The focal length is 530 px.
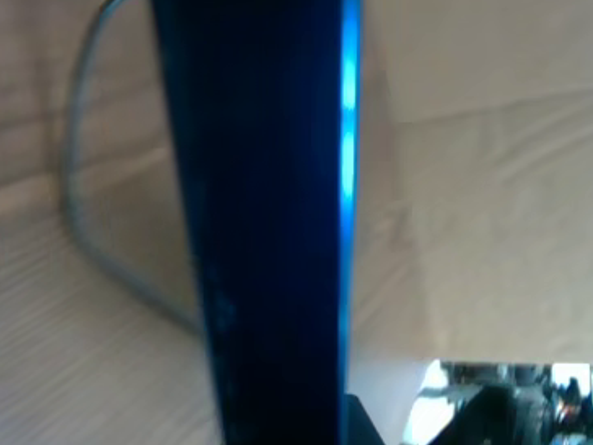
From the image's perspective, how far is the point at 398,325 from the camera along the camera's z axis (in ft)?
2.467

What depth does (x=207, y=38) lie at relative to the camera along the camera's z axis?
0.146 feet

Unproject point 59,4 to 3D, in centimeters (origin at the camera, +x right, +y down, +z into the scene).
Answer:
(-13.3, -12.3, 30.2)

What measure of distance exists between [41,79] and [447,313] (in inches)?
29.64

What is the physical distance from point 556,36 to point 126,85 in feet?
1.881

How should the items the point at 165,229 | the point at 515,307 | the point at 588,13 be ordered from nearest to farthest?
the point at 165,229, the point at 588,13, the point at 515,307

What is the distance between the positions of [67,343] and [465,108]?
0.640 m

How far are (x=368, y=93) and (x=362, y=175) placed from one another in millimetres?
131

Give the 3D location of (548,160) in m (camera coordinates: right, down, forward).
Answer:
(0.351, -0.086, 0.726)

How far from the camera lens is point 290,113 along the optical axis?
0.156 ft

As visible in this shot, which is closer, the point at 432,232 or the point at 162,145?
the point at 162,145

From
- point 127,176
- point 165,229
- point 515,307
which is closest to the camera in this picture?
point 127,176

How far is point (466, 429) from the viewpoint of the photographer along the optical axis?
2085 millimetres

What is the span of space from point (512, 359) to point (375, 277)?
339mm

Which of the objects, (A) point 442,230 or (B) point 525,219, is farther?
(A) point 442,230

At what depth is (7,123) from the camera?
10.53 inches

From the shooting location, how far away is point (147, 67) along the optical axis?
1.178ft

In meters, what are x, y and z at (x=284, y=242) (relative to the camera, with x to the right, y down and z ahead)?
(-0.001, 0.002, 0.053)

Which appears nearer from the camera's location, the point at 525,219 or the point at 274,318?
the point at 274,318

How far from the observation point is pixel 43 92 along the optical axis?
287 mm

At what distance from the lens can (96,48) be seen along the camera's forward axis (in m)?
0.323

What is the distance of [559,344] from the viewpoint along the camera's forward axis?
80.7 cm

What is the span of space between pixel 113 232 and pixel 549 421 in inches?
93.80
